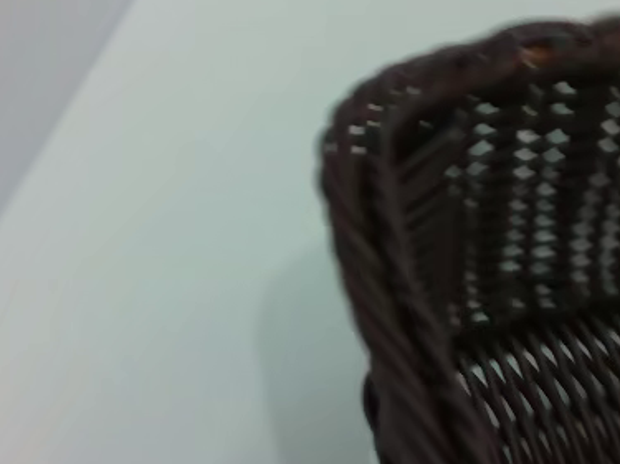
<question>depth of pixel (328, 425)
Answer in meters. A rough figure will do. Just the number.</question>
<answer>0.38</answer>
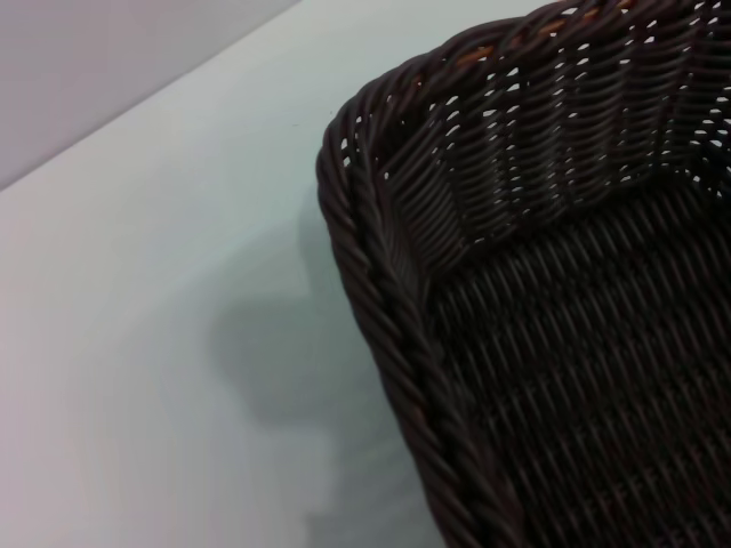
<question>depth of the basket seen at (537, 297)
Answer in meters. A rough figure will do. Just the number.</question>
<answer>0.37</answer>
